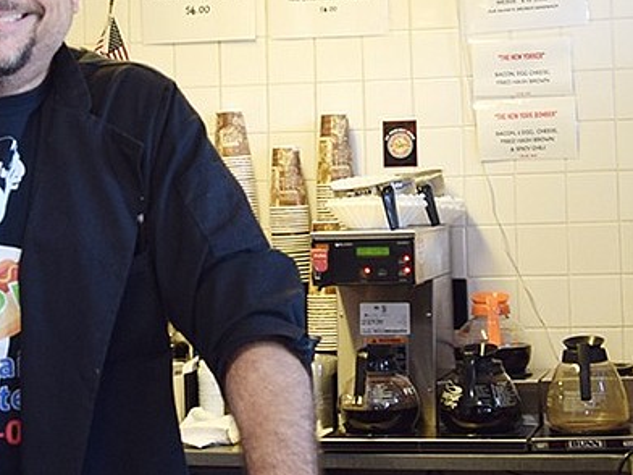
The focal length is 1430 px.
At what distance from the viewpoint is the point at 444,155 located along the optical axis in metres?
3.56

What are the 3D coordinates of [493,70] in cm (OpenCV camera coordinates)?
(43, -41, 353)

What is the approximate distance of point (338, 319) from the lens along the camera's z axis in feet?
10.9

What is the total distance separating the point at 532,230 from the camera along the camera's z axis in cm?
352

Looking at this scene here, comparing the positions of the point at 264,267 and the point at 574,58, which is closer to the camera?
the point at 264,267

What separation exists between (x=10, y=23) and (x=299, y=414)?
2.13ft

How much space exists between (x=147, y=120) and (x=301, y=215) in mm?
1689

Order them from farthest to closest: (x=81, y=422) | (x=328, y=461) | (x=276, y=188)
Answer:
(x=276, y=188)
(x=328, y=461)
(x=81, y=422)

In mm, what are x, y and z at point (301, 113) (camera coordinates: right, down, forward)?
(-40, -314, 3627)

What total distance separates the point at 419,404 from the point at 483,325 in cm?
35

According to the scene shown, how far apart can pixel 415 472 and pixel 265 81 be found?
1.09 metres

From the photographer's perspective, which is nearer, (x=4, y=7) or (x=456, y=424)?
(x=4, y=7)

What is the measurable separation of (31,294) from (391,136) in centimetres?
193

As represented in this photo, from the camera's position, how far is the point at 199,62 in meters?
3.68

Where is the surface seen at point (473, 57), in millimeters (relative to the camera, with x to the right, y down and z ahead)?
(386, -444, 3543)

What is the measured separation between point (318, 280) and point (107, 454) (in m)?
1.32

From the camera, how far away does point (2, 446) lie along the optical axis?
68.3 inches

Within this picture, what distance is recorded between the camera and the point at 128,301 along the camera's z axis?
181 cm

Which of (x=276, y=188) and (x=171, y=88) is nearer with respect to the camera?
(x=171, y=88)

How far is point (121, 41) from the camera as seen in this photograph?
12.1 feet

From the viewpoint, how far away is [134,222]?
1.81 m

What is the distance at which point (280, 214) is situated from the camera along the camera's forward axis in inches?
139

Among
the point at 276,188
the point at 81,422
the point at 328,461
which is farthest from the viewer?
the point at 276,188
